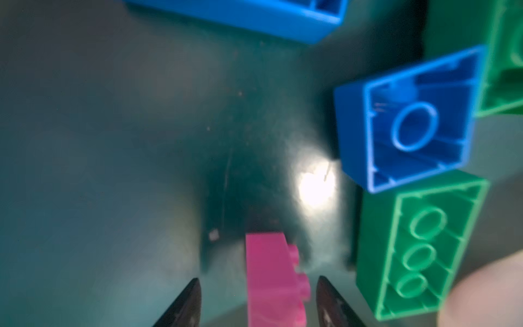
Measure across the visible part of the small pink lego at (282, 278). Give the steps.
Actual size: about 2.5 cm
Edges: (246, 280), (308, 278)
Apparent size = sqrt((308 - 246)^2 + (280 - 278)^2) = 62 px
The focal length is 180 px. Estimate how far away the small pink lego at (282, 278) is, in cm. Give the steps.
Depth = focal length * actual size / apparent size = 180 * 2.5 / 62 = 7.3 cm
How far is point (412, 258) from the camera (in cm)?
8.0
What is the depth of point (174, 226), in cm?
8.8
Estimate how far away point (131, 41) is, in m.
0.06
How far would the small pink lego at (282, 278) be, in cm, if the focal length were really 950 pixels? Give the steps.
Depth = focal length * actual size / apparent size = 950 * 2.5 / 62 = 38.3 cm
